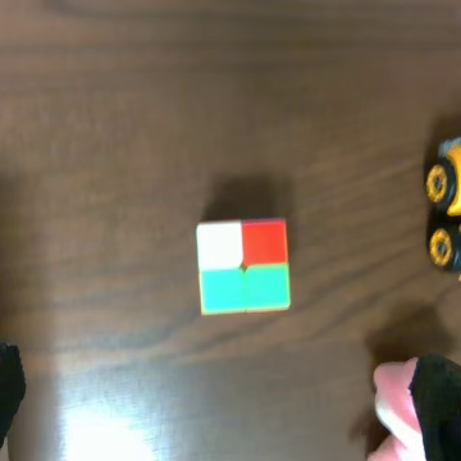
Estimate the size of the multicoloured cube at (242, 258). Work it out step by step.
Real size ≈ 5.2 cm
Opposite edges: (240, 220), (246, 312)
Size in pixels = √((246 - 240)² + (312 - 220)²) = 92 px
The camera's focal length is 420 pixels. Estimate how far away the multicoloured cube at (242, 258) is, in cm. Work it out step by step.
Distance from the camera = focal length · real size / size in pixels = 420 · 5.2 / 92 = 23.7 cm
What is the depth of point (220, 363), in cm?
28.1
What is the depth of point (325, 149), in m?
0.29
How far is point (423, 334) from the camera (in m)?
0.28
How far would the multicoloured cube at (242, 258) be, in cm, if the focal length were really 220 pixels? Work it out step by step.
Distance from the camera = focal length · real size / size in pixels = 220 · 5.2 / 92 = 12.4 cm
